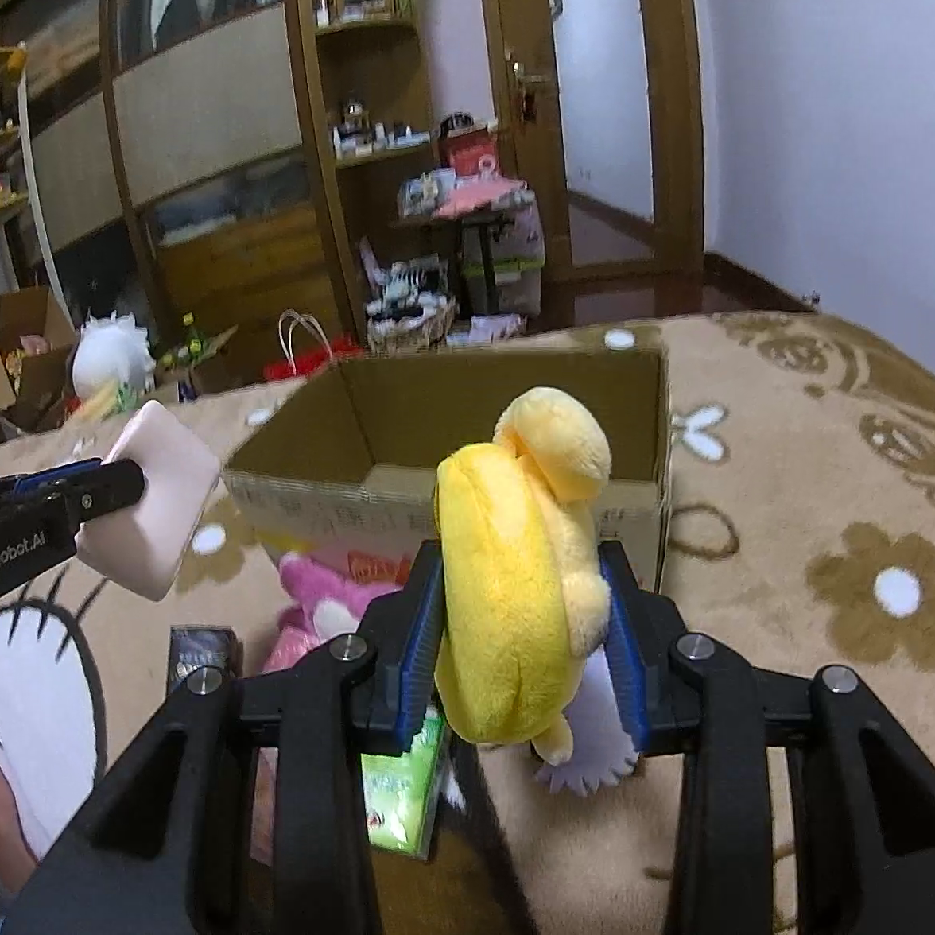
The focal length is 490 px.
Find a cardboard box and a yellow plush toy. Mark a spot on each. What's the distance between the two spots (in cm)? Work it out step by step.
Cardboard box: at (388, 409), depth ~ 37.0 cm
Yellow plush toy: at (525, 591), depth ~ 9.1 cm
Gap across the image ~ 11.4 cm
Depth gap = 37.0 - 9.1 = 27.9 cm
Distance = sqrt(gap across the image**2 + depth gap**2) = sqrt(11.4**2 + 27.9**2) = 30.1 cm
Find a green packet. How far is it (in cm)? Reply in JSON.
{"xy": [401, 785], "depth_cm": 17.7}
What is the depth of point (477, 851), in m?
0.168
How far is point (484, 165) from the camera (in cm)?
164.2
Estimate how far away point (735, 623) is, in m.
0.251
